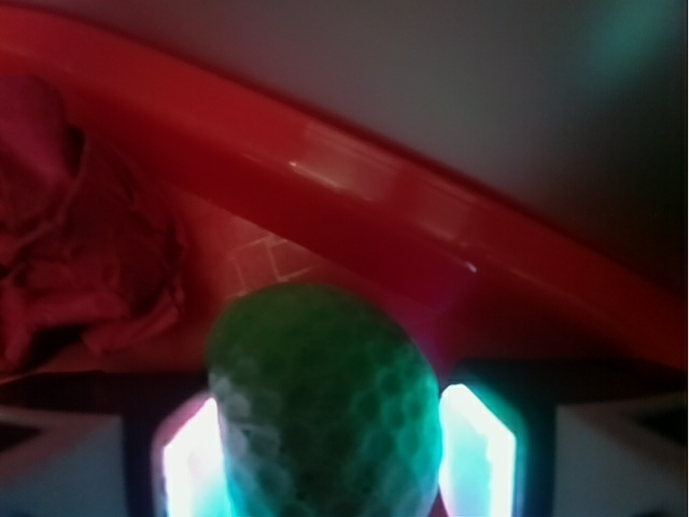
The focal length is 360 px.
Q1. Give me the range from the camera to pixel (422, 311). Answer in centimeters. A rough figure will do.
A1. I'd say 7 cm.

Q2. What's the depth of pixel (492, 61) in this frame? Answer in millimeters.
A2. Roughly 70 mm.

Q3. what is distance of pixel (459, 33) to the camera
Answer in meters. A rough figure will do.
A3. I'd estimate 0.07 m.

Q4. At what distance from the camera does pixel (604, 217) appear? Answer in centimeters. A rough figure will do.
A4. Depth: 7 cm.

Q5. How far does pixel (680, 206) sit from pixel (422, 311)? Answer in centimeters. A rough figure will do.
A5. 6 cm or so.

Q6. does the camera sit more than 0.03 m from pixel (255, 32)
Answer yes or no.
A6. yes

